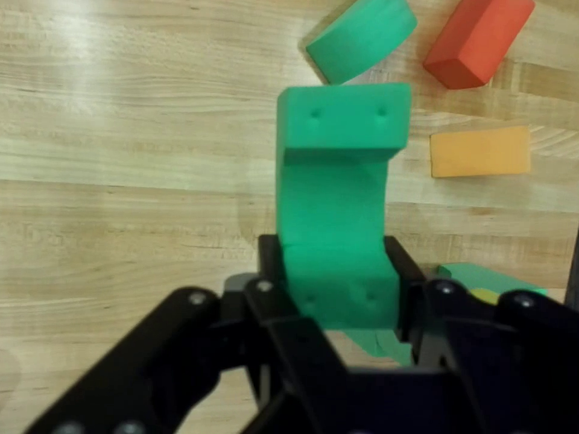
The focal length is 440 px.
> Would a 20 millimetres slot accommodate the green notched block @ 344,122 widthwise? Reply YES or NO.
NO
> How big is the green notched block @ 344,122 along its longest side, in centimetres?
7.7 centimetres
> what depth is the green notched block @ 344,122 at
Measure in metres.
0.137 metres
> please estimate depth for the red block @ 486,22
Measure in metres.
0.326 metres
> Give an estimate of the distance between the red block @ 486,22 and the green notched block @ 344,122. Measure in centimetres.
26.4 centimetres
